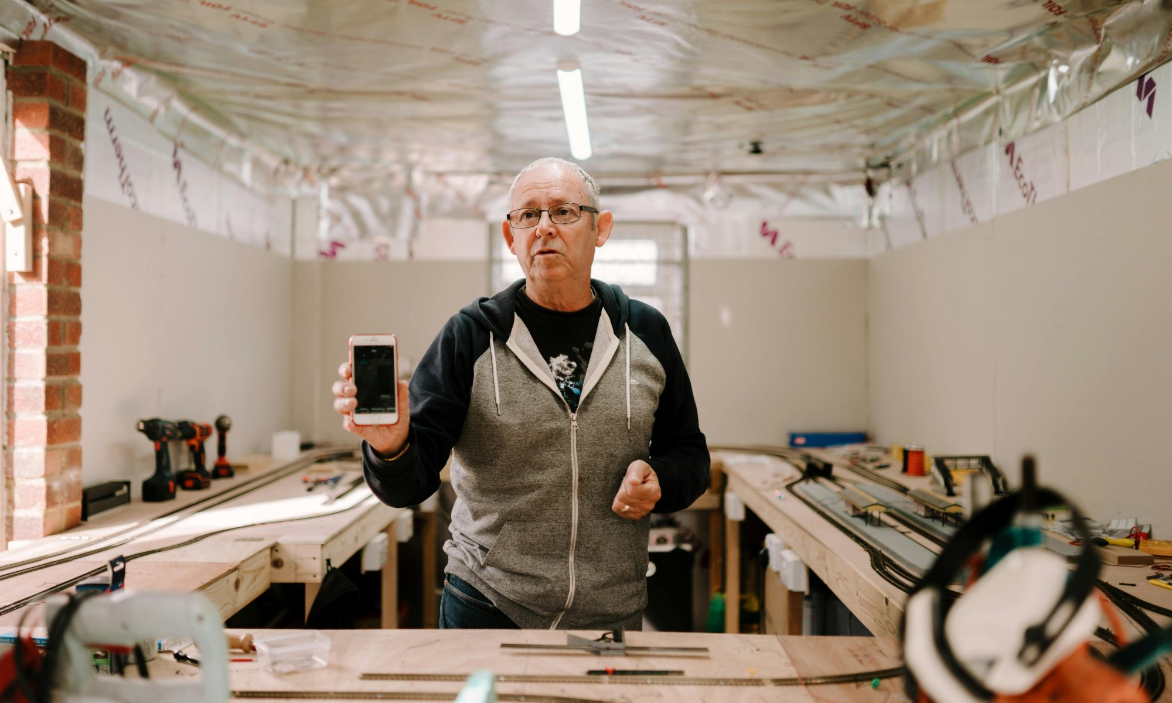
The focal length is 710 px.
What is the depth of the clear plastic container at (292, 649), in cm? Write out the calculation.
Edge pixels: (256, 655), (330, 644)
True size: about 12.4 cm
Size in pixels = sqrt((330 - 256)^2 + (655 - 644)^2) = 75 px
Distance = focal length * true size / size in pixels = 710 * 12.4 / 75 = 117.4 cm
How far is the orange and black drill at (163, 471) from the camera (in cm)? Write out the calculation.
Edge pixels: (156, 418), (163, 500)
True size: about 29.1 cm
Size in pixels = sqrt((163 - 156)^2 + (500 - 418)^2) = 82 px
Distance = focal length * true size / size in pixels = 710 * 29.1 / 82 = 252.0 cm
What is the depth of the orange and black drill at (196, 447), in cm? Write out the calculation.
Edge pixels: (193, 421), (193, 489)
True size: about 26.0 cm
Size in pixels = 489 - 421 = 68 px
Distance = focal length * true size / size in pixels = 710 * 26.0 / 68 = 271.5 cm
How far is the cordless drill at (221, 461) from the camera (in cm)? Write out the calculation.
Edge pixels: (222, 414), (222, 477)
True size: about 26.1 cm
Size in pixels = 477 - 414 = 63 px
Distance = focal length * true size / size in pixels = 710 * 26.1 / 63 = 294.1 cm
